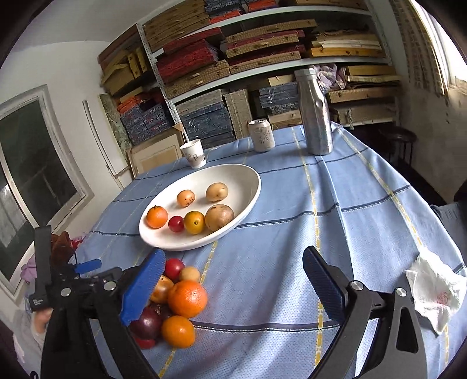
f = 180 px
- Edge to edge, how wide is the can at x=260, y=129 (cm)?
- 6.2 cm
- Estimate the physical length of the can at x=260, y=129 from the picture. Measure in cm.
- 9.6 cm
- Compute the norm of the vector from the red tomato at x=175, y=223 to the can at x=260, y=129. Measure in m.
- 0.340 m
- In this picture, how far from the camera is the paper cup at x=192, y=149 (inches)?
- 21.5 in
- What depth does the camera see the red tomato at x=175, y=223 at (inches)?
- 11.8 in
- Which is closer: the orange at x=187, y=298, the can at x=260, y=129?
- The orange
